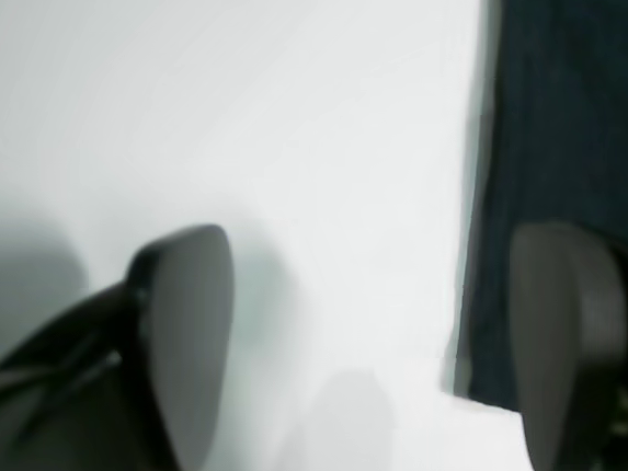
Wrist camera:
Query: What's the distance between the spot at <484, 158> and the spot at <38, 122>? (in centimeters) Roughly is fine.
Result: Roughly 14 cm in a straight line.
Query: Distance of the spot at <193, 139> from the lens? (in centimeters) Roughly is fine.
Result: Roughly 19 cm.
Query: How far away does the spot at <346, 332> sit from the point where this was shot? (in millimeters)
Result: It's 177 mm away.
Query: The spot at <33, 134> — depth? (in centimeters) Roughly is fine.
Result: It's about 19 cm away.
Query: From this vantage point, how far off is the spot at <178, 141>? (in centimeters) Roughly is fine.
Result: I'd estimate 19 cm.
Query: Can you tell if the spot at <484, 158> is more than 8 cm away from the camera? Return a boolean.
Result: true
